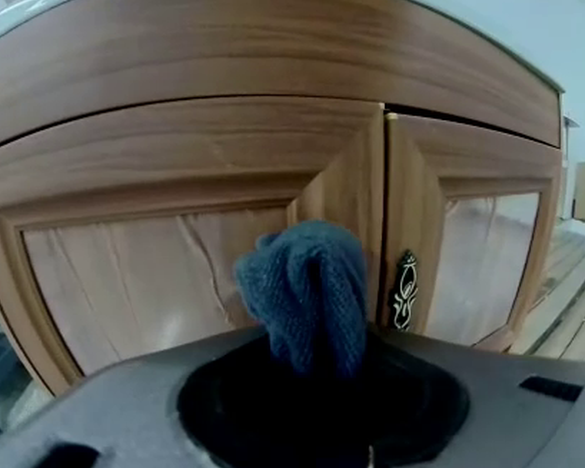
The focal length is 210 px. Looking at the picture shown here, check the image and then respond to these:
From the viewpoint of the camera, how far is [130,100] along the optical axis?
7.5 centimetres

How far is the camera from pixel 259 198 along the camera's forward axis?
10.2 centimetres

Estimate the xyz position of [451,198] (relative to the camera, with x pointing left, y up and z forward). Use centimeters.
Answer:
(-10.6, 2.3, 12.1)

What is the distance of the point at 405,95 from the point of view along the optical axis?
3.67 inches

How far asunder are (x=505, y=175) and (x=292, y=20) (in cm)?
18.6

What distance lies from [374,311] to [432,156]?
10.2cm

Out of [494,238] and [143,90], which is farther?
[494,238]

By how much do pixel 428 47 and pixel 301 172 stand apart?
11.0 cm

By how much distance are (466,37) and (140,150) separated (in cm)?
21.0

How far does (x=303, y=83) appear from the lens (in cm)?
8.5

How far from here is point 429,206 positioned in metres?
0.115

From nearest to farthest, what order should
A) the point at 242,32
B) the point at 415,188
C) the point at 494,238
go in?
1. the point at 242,32
2. the point at 415,188
3. the point at 494,238

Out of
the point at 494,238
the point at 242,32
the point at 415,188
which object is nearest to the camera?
the point at 242,32

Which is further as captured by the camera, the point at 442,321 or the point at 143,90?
the point at 442,321

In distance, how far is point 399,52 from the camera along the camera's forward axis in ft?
0.279

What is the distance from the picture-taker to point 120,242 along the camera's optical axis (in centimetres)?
10.0

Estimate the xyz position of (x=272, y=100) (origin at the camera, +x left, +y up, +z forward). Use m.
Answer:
(0.010, 0.059, 0.086)

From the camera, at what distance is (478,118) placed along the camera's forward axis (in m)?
0.104

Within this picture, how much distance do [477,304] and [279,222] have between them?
0.212 m

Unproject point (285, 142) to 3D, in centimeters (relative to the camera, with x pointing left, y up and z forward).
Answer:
(0.4, 4.1, 9.2)

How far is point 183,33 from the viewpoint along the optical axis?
6.9cm

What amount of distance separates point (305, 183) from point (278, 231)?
1.11 inches
